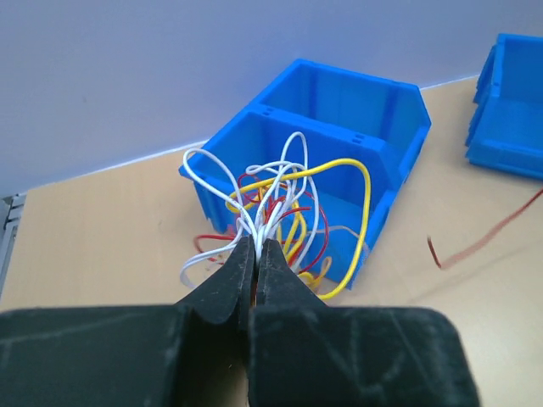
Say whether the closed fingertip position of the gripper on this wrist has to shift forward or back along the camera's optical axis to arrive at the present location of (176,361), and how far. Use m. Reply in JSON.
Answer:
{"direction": "back", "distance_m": 0.113}

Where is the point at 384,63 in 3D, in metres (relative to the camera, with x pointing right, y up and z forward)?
(0.206, 0.270, 0.613)

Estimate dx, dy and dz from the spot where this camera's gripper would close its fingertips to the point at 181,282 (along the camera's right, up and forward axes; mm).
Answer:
(-113, -80, 281)

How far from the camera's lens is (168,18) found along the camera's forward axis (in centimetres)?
45.7

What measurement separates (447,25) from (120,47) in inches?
21.83

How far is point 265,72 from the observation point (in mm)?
561

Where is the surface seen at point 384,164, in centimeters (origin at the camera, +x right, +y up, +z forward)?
(13.7, 5.4, 41.1)

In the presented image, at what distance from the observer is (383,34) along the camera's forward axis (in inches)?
22.42

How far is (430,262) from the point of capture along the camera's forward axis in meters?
0.42

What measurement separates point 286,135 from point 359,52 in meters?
0.25

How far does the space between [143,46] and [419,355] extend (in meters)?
0.55

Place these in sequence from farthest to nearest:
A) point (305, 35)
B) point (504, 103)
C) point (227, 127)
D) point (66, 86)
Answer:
point (504, 103) → point (305, 35) → point (66, 86) → point (227, 127)

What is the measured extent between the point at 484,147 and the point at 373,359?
54.7 centimetres

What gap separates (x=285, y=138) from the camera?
472 mm

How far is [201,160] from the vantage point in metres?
0.42

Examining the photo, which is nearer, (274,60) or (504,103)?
(274,60)

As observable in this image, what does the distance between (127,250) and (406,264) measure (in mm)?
383

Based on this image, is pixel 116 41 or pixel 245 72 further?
pixel 245 72

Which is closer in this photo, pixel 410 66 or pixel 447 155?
pixel 447 155

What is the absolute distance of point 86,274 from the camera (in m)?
0.45

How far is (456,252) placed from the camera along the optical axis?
43.1cm

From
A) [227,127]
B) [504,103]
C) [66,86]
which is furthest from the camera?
[504,103]

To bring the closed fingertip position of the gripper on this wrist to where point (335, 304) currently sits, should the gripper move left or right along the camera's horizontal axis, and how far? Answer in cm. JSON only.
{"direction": "right", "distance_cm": 8.0}

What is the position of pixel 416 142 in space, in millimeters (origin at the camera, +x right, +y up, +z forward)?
(210, 98, 487)

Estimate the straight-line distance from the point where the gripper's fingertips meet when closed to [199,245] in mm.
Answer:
335

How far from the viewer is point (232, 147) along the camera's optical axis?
1.522ft

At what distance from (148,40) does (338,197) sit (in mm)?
357
